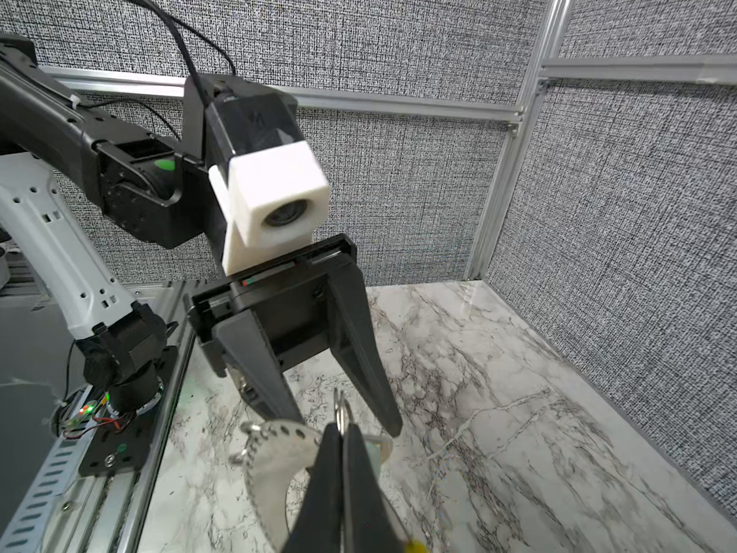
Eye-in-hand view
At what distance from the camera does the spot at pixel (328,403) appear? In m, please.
I'd say 0.491 m.
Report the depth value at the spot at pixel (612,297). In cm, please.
It's about 60.2 cm away.
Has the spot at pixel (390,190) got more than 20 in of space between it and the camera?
Yes
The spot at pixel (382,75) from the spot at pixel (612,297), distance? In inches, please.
It's about 23.2 in.
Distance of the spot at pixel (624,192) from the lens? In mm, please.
Roughly 570 mm.
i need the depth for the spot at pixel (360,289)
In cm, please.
Depth: 17.5 cm.
